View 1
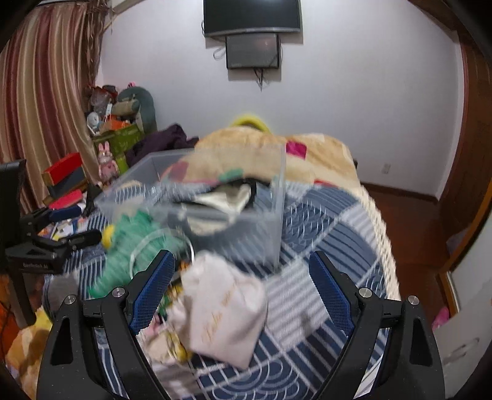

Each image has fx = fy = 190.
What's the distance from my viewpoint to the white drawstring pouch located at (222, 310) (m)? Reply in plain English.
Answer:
It's roughly 0.125 meters from the lens.
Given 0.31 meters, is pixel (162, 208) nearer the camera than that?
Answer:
yep
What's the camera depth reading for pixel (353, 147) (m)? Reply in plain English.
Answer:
The depth is 1.363 meters.
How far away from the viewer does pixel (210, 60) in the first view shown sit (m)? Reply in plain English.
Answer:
Its depth is about 1.207 meters.
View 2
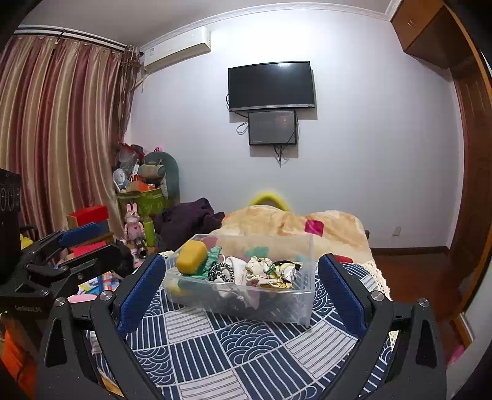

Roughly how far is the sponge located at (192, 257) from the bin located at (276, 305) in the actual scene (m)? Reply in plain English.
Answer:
I'd say 0.153 meters.
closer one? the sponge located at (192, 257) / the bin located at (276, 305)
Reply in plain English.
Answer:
The nearer one is the bin.
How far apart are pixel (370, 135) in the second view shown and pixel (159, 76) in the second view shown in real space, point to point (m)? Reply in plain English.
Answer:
Roughly 2.247 meters in a straight line.
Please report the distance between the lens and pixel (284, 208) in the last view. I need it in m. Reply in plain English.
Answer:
That's 1.622 meters.
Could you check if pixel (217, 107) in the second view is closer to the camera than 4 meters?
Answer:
yep
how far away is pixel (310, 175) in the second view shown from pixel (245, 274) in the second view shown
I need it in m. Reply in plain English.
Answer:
Close to 1.417 meters.
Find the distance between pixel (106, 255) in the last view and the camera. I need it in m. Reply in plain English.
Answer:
It's about 0.110 meters away.
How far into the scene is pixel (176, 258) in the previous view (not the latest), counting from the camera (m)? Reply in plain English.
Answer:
Roughly 0.176 meters.
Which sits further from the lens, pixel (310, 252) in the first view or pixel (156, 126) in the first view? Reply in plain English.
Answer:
That would be pixel (156, 126) in the first view.
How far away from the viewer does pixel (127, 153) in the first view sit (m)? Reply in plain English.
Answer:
It's roughly 0.869 meters from the lens.
